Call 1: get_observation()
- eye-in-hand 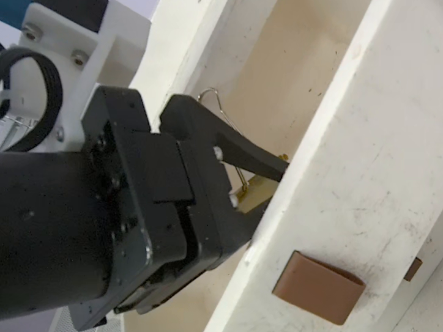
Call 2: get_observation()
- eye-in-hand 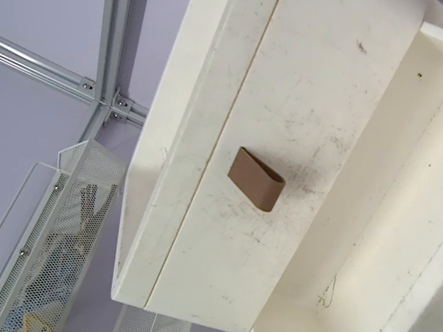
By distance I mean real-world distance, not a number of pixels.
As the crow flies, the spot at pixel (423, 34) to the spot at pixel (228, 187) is 6.0 in.
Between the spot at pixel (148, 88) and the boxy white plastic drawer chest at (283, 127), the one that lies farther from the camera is the spot at pixel (148, 88).
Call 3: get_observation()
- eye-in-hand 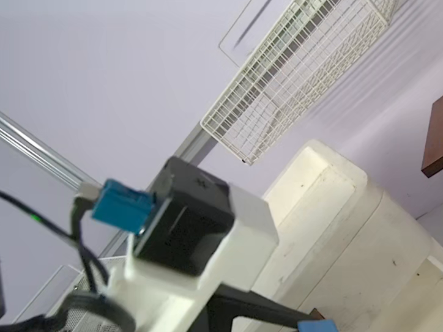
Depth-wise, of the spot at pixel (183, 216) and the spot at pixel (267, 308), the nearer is the spot at pixel (183, 216).
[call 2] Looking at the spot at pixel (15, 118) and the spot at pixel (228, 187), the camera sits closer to the spot at pixel (228, 187).
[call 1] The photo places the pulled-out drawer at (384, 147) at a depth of 6.4 in.
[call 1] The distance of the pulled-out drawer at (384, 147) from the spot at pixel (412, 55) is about 1.4 in.
